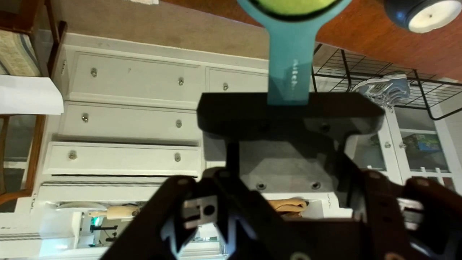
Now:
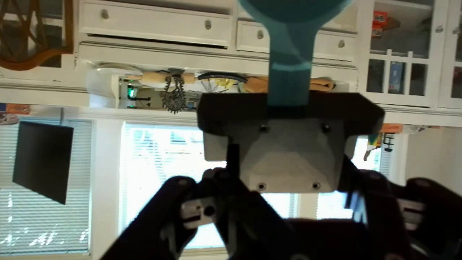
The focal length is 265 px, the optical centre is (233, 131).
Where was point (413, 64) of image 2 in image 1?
hidden
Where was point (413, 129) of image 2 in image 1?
hidden
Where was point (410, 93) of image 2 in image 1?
hidden
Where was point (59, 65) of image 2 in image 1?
[12, 210]
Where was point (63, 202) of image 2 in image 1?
out of view
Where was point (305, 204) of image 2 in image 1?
out of view
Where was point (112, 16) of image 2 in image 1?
[81, 155]
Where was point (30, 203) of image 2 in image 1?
out of view
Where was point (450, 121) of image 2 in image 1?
hidden
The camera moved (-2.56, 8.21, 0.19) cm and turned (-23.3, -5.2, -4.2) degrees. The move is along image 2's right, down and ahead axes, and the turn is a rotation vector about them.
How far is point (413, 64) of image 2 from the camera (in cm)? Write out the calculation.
Same point in image 1: hidden, so can't triangulate
Estimated depth ≈ 147.7 cm
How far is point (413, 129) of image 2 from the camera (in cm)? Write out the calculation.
Same point in image 1: hidden, so can't triangulate
Estimated depth ≈ 178.6 cm
